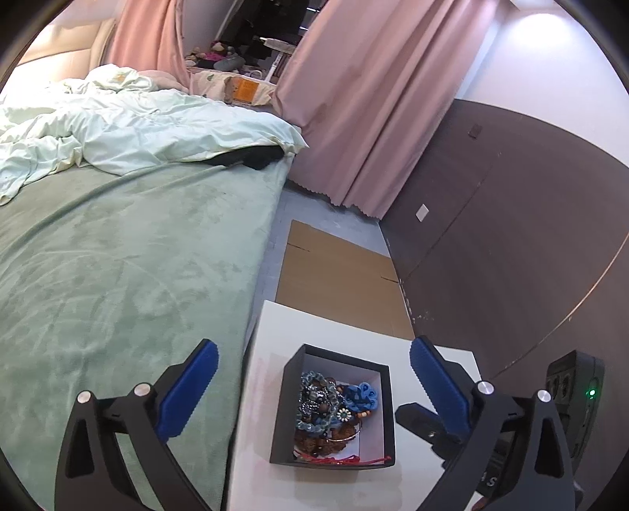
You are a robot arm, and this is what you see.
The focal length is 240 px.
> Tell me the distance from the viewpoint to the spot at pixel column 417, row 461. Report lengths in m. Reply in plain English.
0.22 m or so.
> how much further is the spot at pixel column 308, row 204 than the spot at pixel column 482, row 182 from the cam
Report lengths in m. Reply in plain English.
About 0.71 m further away.
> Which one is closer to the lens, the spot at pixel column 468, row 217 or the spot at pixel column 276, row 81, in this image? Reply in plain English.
The spot at pixel column 468, row 217 is the nearer one.
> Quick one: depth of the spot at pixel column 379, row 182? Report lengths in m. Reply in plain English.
It's 1.57 m away.
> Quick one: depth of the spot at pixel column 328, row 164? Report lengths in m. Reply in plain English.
About 1.52 m from the camera.
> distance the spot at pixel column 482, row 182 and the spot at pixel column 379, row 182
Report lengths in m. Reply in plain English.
Straight line: 0.78 m.
